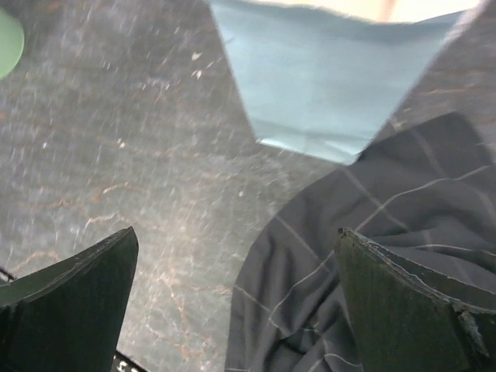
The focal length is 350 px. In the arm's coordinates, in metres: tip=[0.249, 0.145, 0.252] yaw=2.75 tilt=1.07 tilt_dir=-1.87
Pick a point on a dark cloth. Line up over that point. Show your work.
Dark cloth: pixel (423, 196)
Going straight down, the gripper lands at: (274, 250)
Gap right in the picture ≈ 0.149 m
Gap up in the picture ≈ 0.052 m
Picture right, in the arm's axes = (cos(yaw), sin(yaw)) = (cos(2.75), sin(2.75)) = (-0.924, 0.382)
Picture up, in the arm's axes = (-sin(yaw), cos(yaw)) = (-0.382, -0.924)
Move = gap right × picture right + gap up × picture up = 0.149 × (-0.924, 0.382) + 0.052 × (-0.382, -0.924) = (-0.158, 0.009) m
New position = tip + move = (0.249, 0.145) + (-0.158, 0.009) = (0.091, 0.154) m
Length of the move = √((-0.158)² + 0.009²) = 0.158 m
Lined up before the move (within 0.02 m)? 0.158 ≥ 0.02, so no
